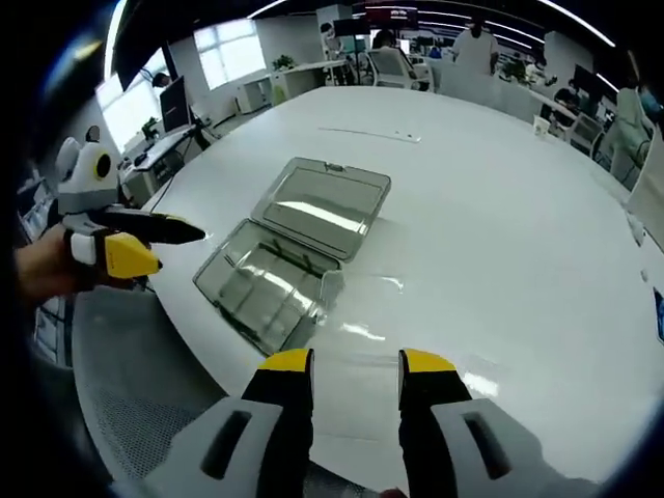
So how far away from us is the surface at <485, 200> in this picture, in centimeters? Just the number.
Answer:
31.9
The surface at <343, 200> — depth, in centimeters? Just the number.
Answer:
26.7
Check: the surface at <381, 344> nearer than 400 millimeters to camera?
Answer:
yes
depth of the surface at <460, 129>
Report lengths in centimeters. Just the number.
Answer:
50.7
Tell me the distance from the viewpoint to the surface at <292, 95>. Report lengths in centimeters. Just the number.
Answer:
310.5
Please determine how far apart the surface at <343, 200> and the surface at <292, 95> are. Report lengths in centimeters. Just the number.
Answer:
409.3
